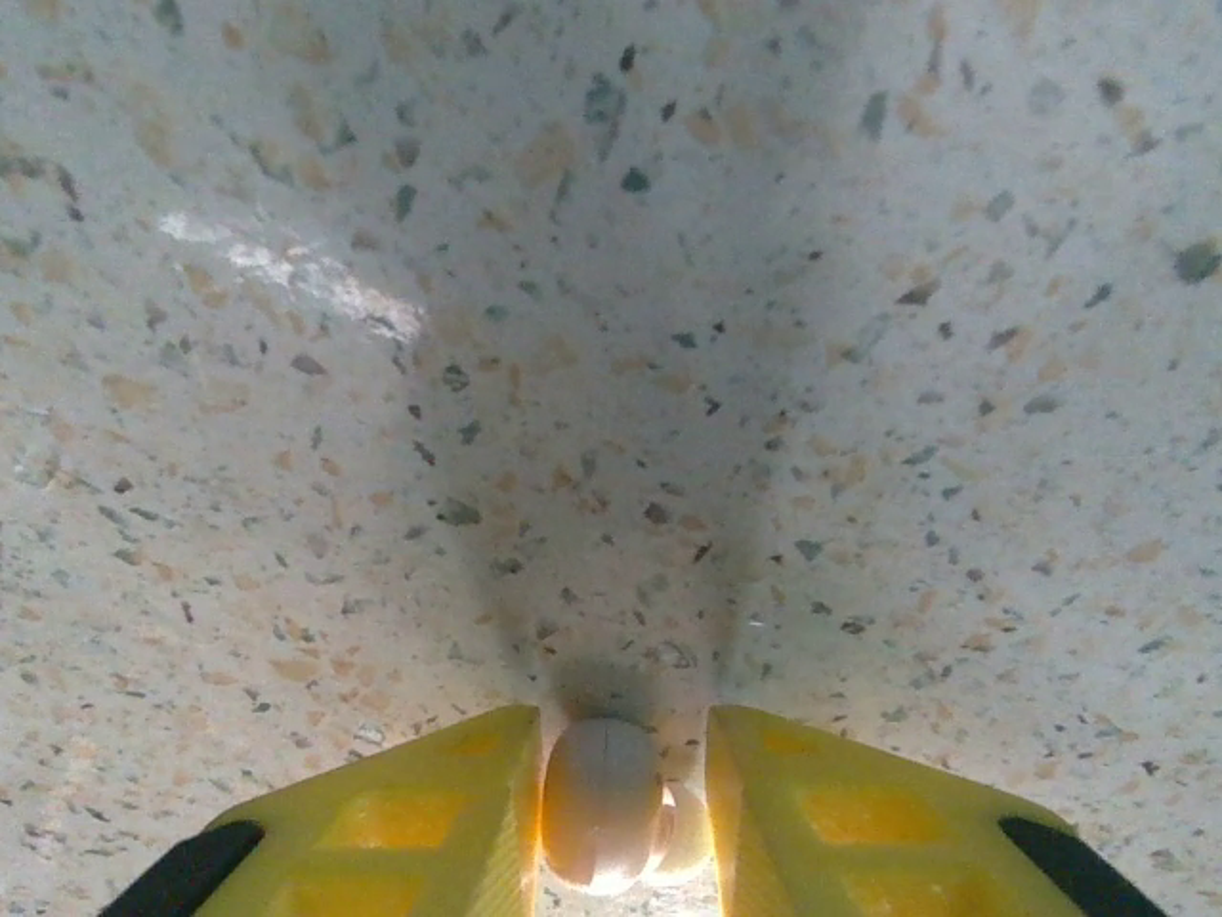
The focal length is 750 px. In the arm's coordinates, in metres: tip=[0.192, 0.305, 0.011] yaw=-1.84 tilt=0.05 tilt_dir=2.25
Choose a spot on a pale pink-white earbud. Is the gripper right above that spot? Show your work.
Pale pink-white earbud: at (600, 799)
Where the gripper would land: (624, 743)
Gap right in the image ~ -0.002 m
Gap up in the image ~ 0.000 m
Image right, in the arm's axes = (cos(yaw), sin(yaw)) = (cos(-1.84), sin(-1.84)) = (-0.266, -0.964)
Image up, in the arm's axes = (-sin(yaw), cos(yaw)) = (0.964, -0.266)
Move = gap right * image right + gap up * image up = -0.002 * (-0.266, -0.964) + 0.000 * (0.964, -0.266) = (0.001, 0.002) m
Target = tip + move = (0.192, 0.305) + (0.001, 0.002) = (0.193, 0.307) m
Length of the move = sqrt(0.001**2 + 0.002**2) = 0.002 m
Lined up (within 0.02 m)? 0.002 < 0.02, so yes
